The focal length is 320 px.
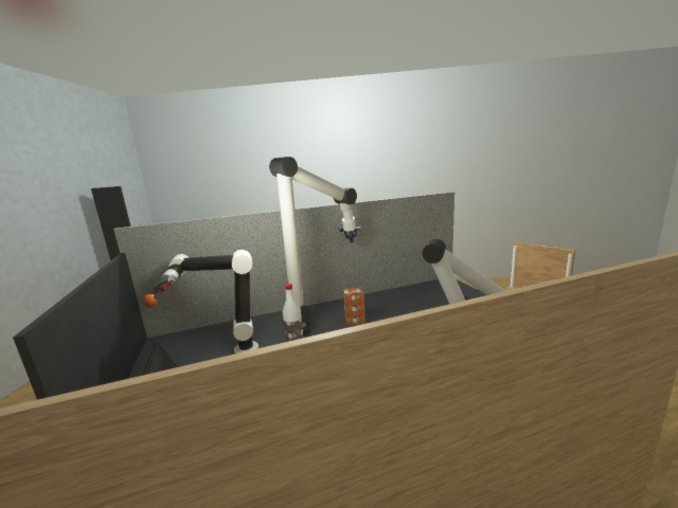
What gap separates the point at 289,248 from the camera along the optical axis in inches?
55.14

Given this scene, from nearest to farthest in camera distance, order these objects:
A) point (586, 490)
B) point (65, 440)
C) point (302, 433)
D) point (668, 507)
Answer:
point (65, 440) < point (302, 433) < point (586, 490) < point (668, 507)

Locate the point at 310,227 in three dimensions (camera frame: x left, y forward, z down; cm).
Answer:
(15.2, 172.3, -14.6)

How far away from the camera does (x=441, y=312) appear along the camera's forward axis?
0.666m

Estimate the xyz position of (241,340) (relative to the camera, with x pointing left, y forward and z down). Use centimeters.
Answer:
(40.7, 132.3, 35.9)

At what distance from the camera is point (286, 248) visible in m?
1.406

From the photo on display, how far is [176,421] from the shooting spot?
53.4 cm

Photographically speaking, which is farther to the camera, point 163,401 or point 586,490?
point 586,490

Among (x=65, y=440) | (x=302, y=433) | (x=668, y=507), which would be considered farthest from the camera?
(x=668, y=507)

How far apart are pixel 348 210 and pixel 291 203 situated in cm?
35.0

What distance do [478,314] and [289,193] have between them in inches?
35.86

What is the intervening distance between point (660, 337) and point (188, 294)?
1.852 m

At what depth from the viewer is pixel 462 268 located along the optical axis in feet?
4.482

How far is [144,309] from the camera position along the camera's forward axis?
5.085 ft

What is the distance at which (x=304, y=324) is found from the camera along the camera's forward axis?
4.975 feet

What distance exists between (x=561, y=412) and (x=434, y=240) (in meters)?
0.718

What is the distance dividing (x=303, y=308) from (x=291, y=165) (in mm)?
640

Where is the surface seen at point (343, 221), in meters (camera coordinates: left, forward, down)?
(-0.025, 1.652, -0.168)

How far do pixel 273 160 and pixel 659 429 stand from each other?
1.736 meters

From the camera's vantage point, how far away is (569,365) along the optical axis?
857 mm

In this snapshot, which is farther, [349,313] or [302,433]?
[349,313]

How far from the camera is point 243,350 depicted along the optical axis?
4.433ft
